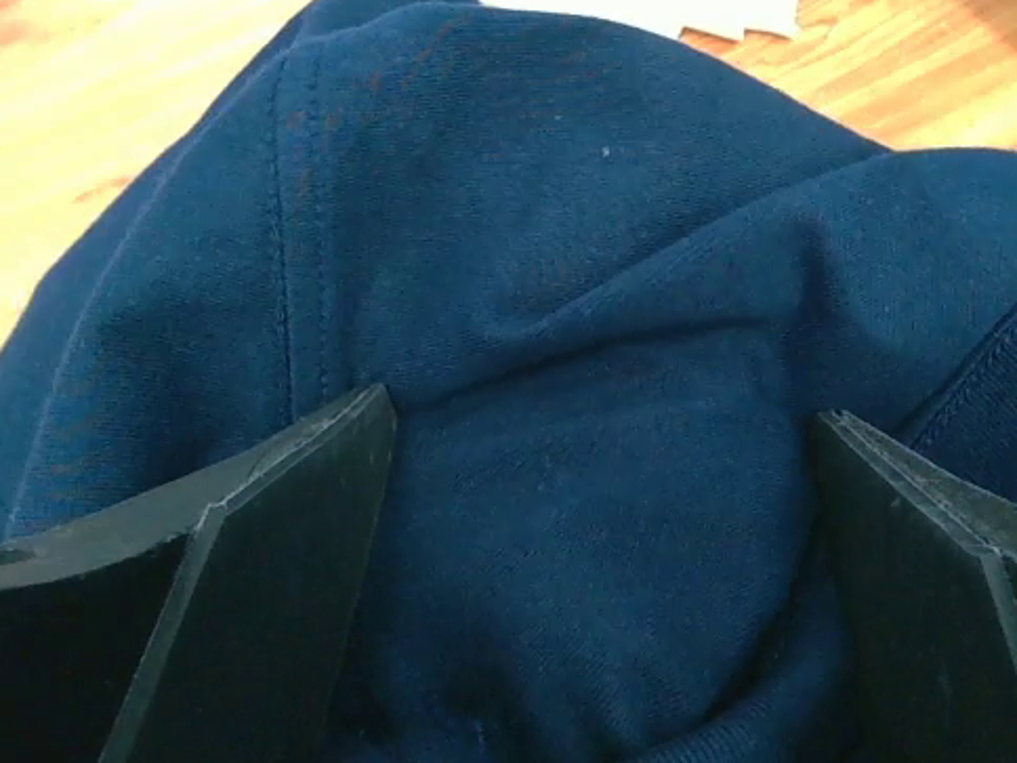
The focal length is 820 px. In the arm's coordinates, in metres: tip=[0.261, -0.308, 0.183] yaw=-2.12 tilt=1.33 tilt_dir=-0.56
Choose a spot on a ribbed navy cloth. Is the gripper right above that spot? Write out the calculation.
Ribbed navy cloth: pixel (610, 261)
Spot straight below the gripper: (597, 422)
Offset right in the picture ~ 0.001 m
Offset up in the picture ~ 0.018 m
Picture right, in the arm's axes = (cos(yaw), sin(yaw)) = (cos(-2.12), sin(-2.12)) = (-0.522, -0.853)
Picture up, in the arm's axes = (-sin(yaw), cos(yaw)) = (0.853, -0.522)
Move = offset right * picture right + offset up * picture up = 0.001 * (-0.522, -0.853) + 0.018 * (0.853, -0.522) = (0.015, -0.010) m
New position = tip + move = (0.261, -0.308) + (0.015, -0.010) = (0.276, -0.318) m
Distance to move = sqrt(0.015**2 + (-0.010)**2) = 0.018 m
Lined up (within 0.02 m)? 0.018 < 0.02, so yes
